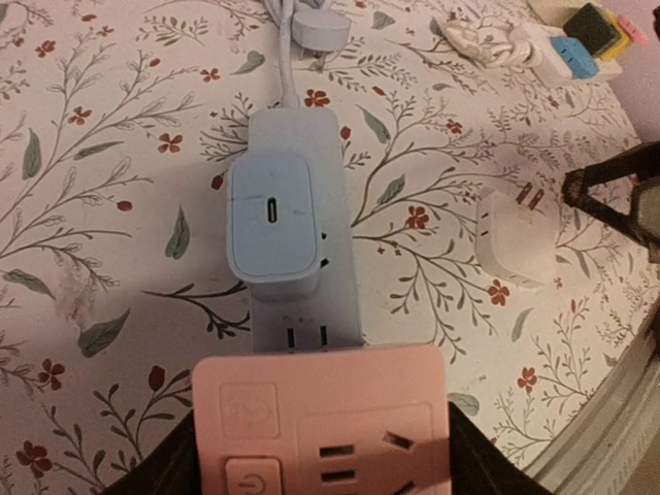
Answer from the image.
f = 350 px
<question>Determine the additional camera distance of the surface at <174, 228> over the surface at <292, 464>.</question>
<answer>Along the optical axis, the surface at <174, 228> lies beyond the surface at <292, 464> by 0.094 m.</answer>
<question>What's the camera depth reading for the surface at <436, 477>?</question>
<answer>Relative to the camera, the surface at <436, 477> sits at a depth of 0.067 m.</answer>
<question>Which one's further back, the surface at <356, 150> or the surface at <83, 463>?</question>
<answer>Of the pair the surface at <356, 150> and the surface at <83, 463>, the one farther out is the surface at <356, 150>.</answer>
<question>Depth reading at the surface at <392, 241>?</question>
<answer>Along the camera's viewing axis, the surface at <392, 241> is 0.193 m out.</answer>
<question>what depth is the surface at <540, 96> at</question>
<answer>The image puts the surface at <540, 96> at a depth of 0.301 m.</answer>
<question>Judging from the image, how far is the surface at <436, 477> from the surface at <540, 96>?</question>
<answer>The Euclidean distance from the surface at <436, 477> to the surface at <540, 96> measures 0.371 m.</answer>
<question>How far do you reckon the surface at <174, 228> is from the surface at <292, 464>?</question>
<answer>The distance of the surface at <174, 228> from the surface at <292, 464> is about 0.128 m.</answer>
